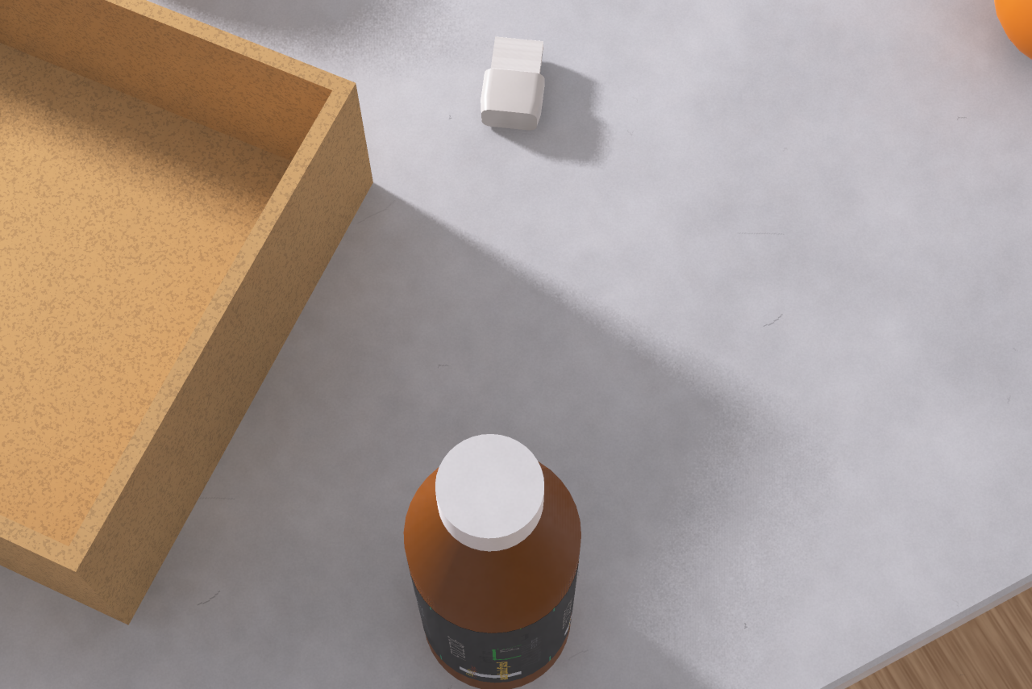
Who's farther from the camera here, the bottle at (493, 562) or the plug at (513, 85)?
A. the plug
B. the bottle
A. the plug

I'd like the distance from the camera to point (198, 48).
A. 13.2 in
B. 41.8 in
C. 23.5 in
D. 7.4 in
C. 23.5 in

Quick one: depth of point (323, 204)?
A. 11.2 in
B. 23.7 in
B. 23.7 in

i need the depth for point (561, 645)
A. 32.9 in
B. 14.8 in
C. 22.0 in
C. 22.0 in

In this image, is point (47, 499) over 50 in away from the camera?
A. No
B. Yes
A. No

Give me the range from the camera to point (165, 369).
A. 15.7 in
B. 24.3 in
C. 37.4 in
B. 24.3 in

